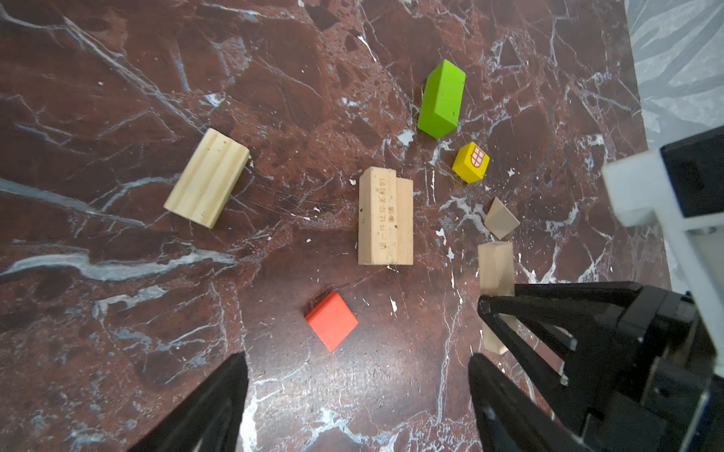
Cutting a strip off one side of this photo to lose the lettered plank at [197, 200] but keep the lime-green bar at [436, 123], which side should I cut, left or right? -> Left.
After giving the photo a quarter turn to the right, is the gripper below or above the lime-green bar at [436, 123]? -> Above.
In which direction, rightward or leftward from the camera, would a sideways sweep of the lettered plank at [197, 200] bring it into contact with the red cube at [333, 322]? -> Rightward.
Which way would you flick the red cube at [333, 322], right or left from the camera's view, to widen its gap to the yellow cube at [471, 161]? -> Left.
